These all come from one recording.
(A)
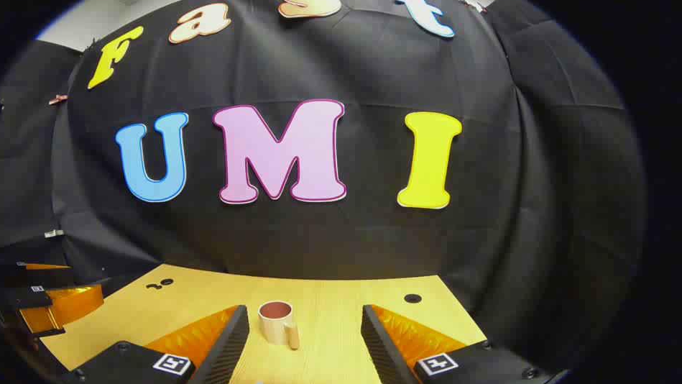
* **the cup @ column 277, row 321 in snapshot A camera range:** 37.6 centimeters
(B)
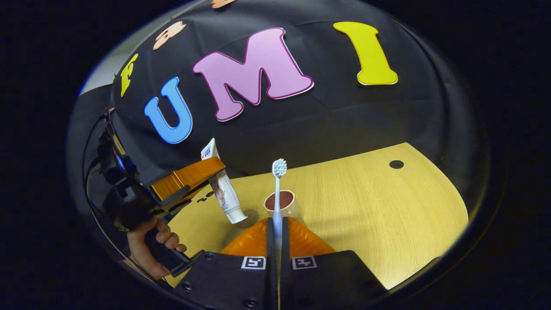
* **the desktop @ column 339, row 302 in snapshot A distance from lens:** 57.4 centimeters
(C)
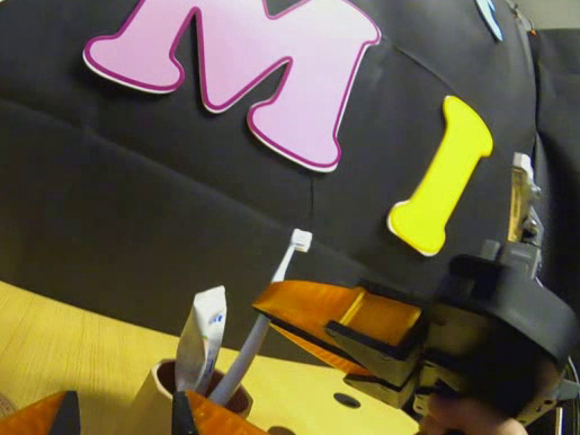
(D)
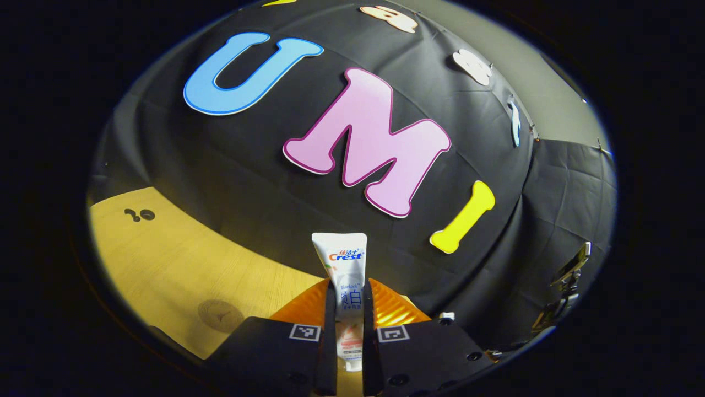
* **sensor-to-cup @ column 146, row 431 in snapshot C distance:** 18.6 centimeters
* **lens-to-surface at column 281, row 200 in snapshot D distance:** 38.8 centimeters
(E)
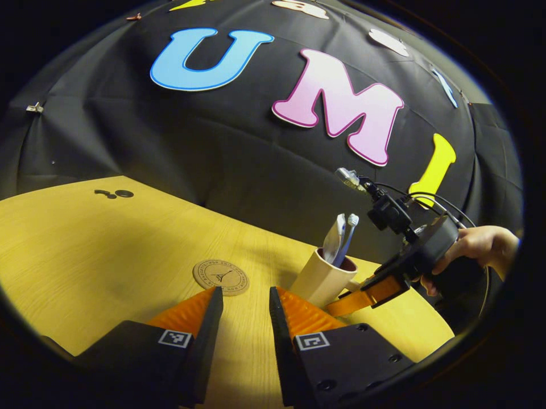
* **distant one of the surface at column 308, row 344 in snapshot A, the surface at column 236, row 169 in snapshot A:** The surface at column 236, row 169 in snapshot A
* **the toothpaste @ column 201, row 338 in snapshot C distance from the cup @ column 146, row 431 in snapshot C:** 8.2 centimeters
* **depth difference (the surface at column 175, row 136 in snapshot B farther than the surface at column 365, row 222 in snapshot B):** 32.3 centimeters
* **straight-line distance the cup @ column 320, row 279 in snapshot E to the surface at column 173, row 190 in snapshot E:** 48.2 centimeters
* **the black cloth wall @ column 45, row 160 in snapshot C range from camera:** 33.9 centimeters
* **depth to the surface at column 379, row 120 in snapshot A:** 60.0 centimeters
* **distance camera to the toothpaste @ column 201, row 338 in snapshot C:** 21.9 centimeters
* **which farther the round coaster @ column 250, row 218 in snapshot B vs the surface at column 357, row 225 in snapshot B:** The round coaster @ column 250, row 218 in snapshot B
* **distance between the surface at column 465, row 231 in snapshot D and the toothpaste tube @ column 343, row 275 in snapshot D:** 60.8 centimeters
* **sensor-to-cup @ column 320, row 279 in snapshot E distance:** 22.1 centimeters
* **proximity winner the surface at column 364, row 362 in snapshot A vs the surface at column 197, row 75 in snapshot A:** The surface at column 364, row 362 in snapshot A
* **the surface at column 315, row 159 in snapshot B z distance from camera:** 55.1 centimeters
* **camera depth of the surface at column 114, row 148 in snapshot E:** 38.9 centimeters
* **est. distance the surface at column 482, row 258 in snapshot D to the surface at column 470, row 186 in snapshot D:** 46.2 centimeters
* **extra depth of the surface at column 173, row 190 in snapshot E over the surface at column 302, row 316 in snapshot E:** 39.2 centimeters
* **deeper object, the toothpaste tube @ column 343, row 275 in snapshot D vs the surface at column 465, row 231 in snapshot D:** The surface at column 465, row 231 in snapshot D
